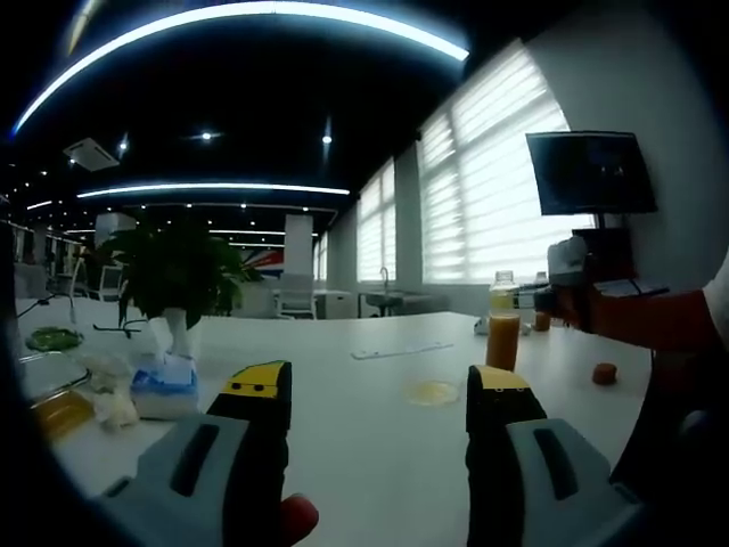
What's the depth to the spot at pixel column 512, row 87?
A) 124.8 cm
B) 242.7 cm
A
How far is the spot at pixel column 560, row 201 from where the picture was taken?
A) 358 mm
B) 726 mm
B
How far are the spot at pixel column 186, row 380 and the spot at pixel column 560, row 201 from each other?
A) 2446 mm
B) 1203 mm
B
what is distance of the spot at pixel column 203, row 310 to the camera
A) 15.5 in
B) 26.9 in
A
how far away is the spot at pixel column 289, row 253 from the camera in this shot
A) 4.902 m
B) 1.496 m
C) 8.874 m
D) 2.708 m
A
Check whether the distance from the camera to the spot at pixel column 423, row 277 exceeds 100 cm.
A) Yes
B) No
A
